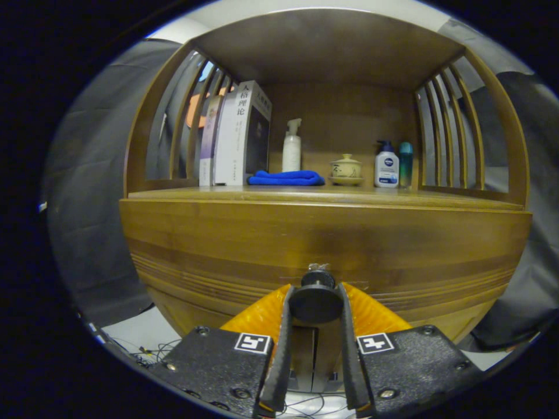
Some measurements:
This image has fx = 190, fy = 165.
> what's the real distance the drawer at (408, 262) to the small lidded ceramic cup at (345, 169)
about 29.9 centimetres
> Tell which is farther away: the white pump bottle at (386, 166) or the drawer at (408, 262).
the white pump bottle
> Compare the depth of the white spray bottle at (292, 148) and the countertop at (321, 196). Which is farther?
the white spray bottle
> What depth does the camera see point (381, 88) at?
about 37.4 centimetres
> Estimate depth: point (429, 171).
about 34.6 centimetres
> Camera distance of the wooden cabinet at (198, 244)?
about 16.5 centimetres
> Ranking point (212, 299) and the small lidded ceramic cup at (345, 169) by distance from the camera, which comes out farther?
the small lidded ceramic cup at (345, 169)
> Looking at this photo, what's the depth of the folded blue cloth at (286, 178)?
about 34.6 centimetres
